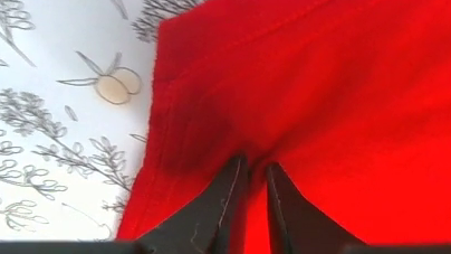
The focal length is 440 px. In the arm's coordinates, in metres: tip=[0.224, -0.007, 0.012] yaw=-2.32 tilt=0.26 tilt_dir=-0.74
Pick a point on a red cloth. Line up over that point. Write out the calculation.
Red cloth: at (425, 63)
Spot straight below the gripper: (252, 170)
Error right in the image ≈ 0.047 m
Error up in the image ≈ 0.044 m
Image right, in the arm's axes = (cos(yaw), sin(yaw)) = (cos(-2.32), sin(-2.32)) = (-0.681, -0.732)
Image up, in the arm's axes = (-sin(yaw), cos(yaw)) = (0.732, -0.681)
Move = error right × image right + error up × image up = 0.047 × (-0.681, -0.732) + 0.044 × (0.732, -0.681) = (0.000, -0.064) m
Target = tip + move = (0.224, -0.007) + (0.000, -0.064) = (0.224, -0.071) m
Length of the move = √(0.000² + (-0.064)²) = 0.064 m
Lined up before moving (within 0.02 m)? 0.064 ≥ 0.02, so no
